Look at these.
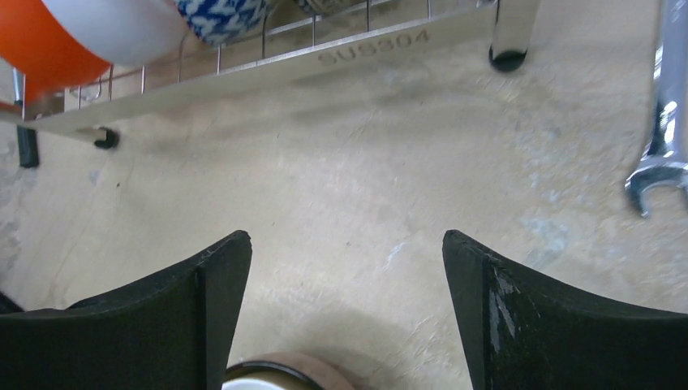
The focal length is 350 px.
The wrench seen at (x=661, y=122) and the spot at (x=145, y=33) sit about 33.0 cm from each other.
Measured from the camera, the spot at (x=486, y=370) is 10.4 cm away.
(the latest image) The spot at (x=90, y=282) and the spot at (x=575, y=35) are 48.1 cm apart.
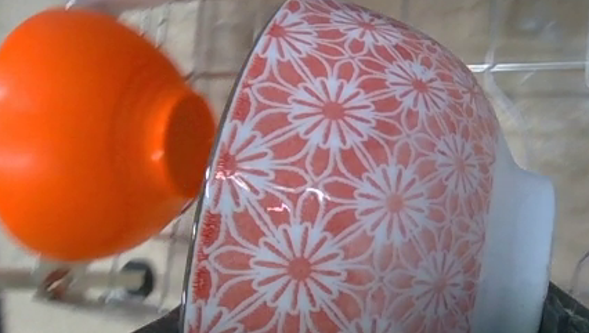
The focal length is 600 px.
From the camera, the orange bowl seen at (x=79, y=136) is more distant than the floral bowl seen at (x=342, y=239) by 15.3 cm.
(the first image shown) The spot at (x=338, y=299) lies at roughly 26.9 cm from the camera.
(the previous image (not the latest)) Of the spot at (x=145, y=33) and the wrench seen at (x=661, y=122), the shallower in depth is the wrench seen at (x=661, y=122).
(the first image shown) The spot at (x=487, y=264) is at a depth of 10.3 cm.
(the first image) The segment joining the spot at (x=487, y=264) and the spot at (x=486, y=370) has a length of 3.1 cm.
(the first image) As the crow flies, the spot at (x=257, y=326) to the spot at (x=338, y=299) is 7.9 cm.
